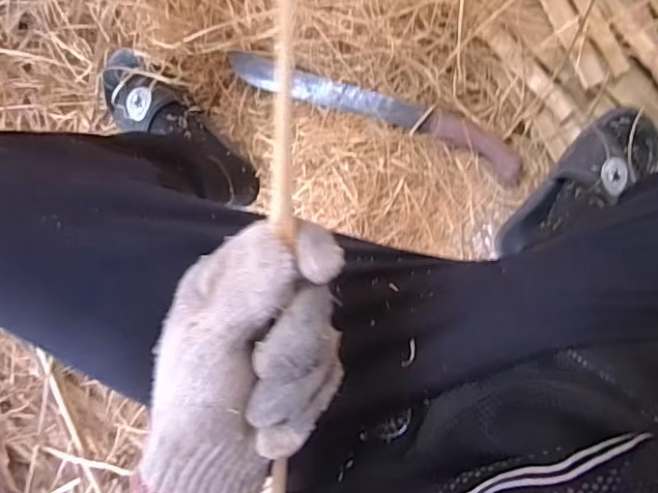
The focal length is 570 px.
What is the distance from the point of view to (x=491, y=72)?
2.360ft

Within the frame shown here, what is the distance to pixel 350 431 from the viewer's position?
1.417ft

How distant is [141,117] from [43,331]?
48.6 cm

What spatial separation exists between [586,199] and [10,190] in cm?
58.7

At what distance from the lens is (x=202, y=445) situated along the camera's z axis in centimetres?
26.7

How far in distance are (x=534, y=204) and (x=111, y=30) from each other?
621 millimetres

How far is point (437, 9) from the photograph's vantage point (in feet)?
2.27

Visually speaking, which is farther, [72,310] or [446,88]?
[446,88]

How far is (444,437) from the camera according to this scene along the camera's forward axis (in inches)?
15.12

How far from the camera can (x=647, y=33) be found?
0.65 meters

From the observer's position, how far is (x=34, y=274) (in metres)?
0.34

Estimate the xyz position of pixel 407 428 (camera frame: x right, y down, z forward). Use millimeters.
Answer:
(59, 134, 421)

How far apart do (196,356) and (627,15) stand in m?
0.69

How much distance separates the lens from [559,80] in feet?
2.34

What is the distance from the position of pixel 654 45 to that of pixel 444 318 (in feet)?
1.66

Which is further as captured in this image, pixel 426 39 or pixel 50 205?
pixel 426 39

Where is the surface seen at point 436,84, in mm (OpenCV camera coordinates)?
(144, -214, 739)

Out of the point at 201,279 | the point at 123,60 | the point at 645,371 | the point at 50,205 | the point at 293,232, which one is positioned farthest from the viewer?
the point at 123,60

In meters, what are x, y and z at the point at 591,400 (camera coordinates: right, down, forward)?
(0.169, 0.098, 0.354)

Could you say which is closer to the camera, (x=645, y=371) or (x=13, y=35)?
(x=645, y=371)

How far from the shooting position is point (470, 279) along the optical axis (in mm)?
412

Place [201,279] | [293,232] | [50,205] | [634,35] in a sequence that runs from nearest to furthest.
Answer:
[293,232], [201,279], [50,205], [634,35]

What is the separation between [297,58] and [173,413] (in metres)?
0.59
